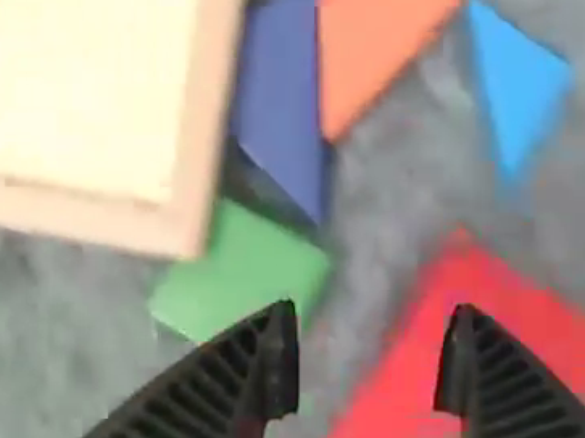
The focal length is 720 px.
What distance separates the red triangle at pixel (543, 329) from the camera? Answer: 18.8 centimetres
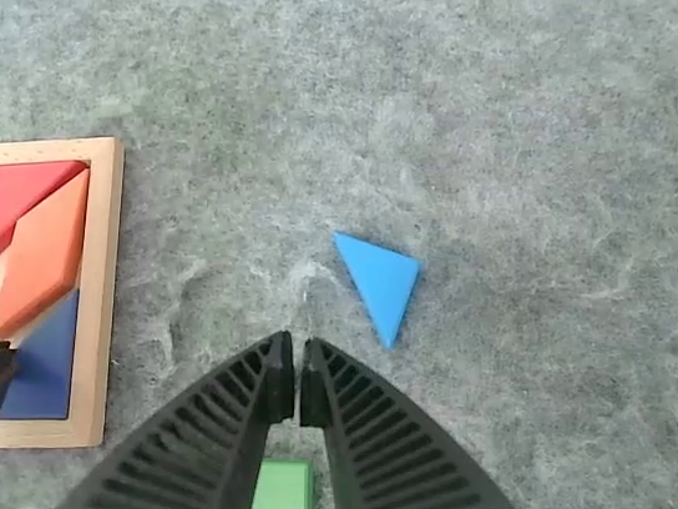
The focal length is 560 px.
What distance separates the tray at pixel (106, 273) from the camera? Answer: 21.7 centimetres
